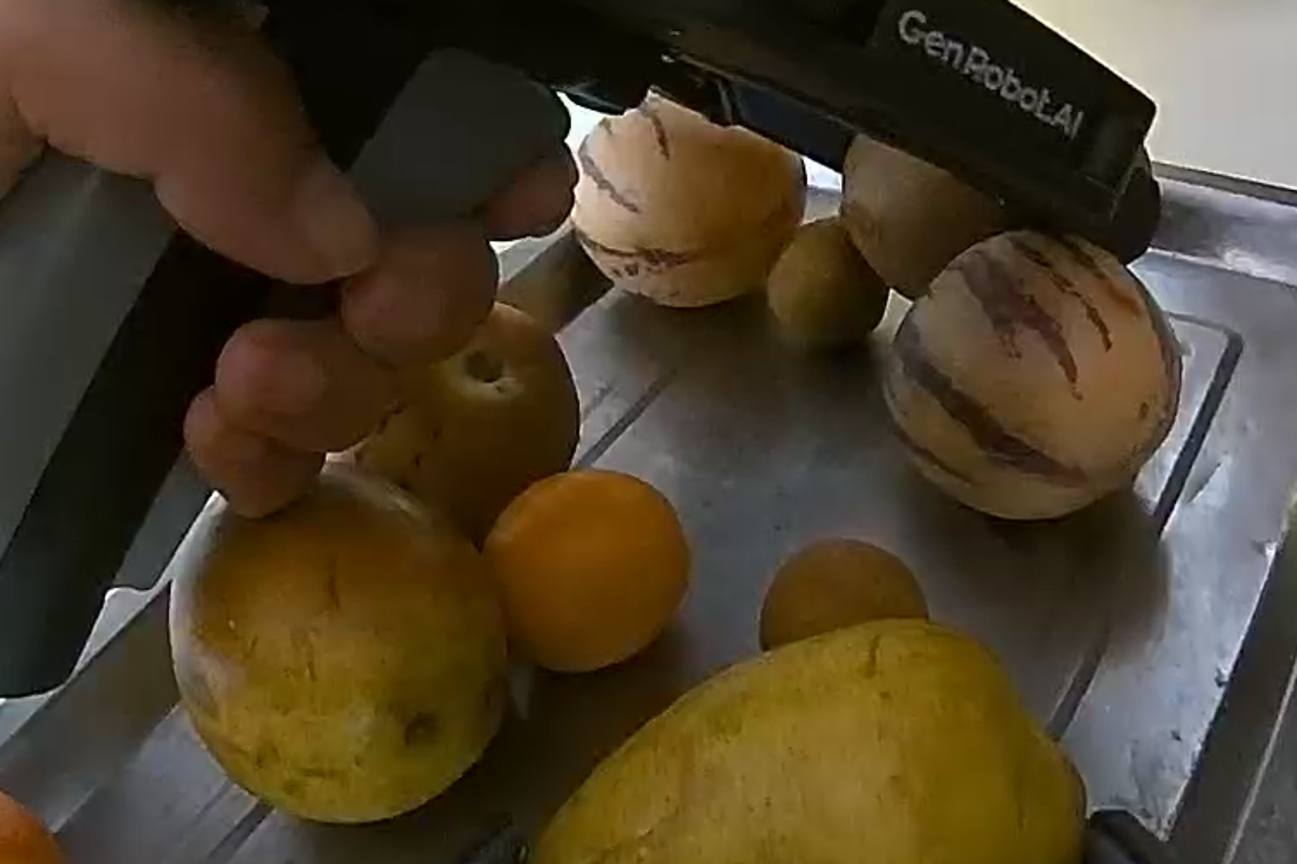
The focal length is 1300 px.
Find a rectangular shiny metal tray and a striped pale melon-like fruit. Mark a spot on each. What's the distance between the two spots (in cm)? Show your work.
Rectangular shiny metal tray: at (1184, 635), depth ≈ 20.9 cm
Striped pale melon-like fruit: at (1030, 387), depth ≈ 20.1 cm
Difference in the image plane ≈ 4.9 cm
Depth difference = 20.9 - 20.1 = 0.8 cm
Total distance = √(difference in the image plane² + depth difference²) = √(4.9² + 0.8²) = 5.0 cm
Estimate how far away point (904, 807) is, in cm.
12.2
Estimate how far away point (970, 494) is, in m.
0.216
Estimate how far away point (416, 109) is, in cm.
15.5
